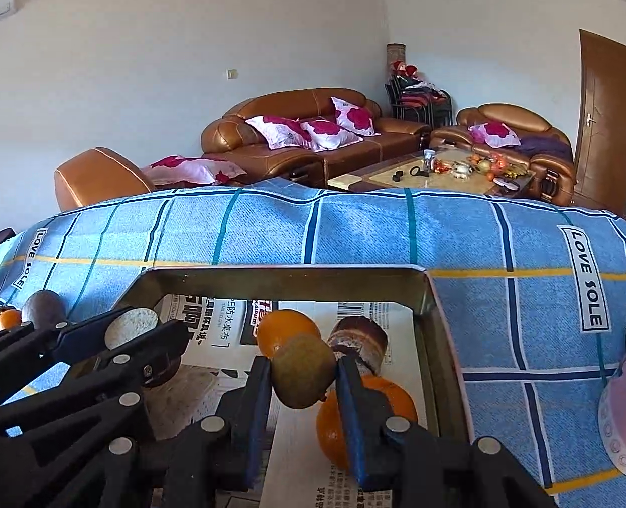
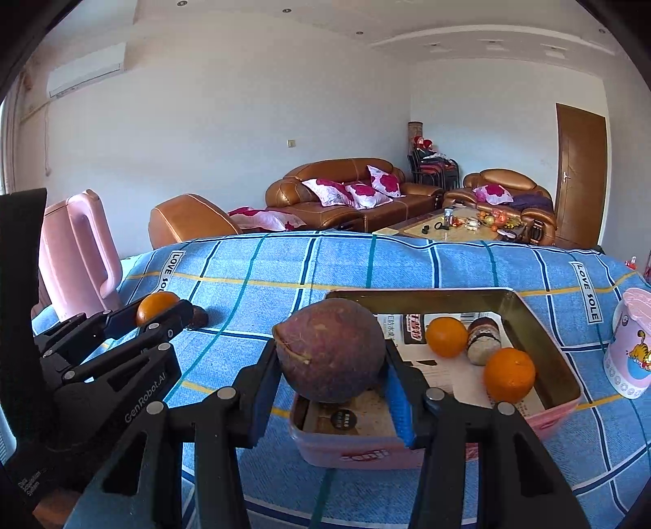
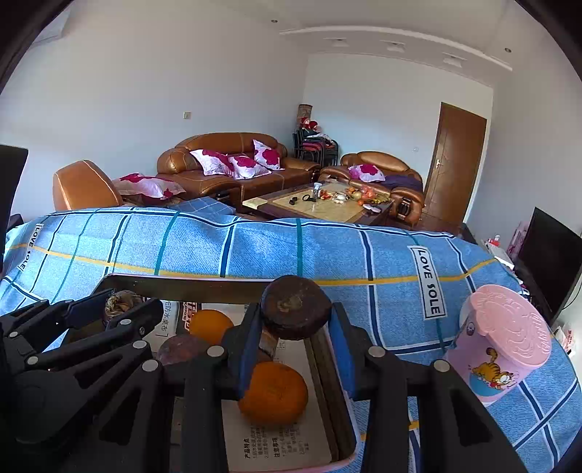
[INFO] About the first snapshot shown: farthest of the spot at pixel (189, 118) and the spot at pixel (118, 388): the spot at pixel (189, 118)
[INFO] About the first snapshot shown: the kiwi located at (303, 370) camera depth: 108 millimeters
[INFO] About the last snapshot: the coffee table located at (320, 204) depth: 1553 millimeters
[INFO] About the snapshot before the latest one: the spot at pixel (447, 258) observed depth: 281 millimeters
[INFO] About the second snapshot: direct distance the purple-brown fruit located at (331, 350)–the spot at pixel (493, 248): 290 millimeters
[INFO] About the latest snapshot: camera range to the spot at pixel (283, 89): 3183 millimeters
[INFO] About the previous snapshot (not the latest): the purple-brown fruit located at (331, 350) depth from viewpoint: 89 millimeters
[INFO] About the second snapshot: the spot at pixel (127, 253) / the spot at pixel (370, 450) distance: 2406 millimeters
